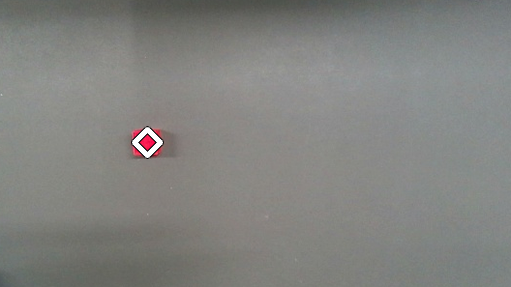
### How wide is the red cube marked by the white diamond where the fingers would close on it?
4.5 centimetres

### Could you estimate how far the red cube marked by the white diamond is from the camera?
57.7 centimetres

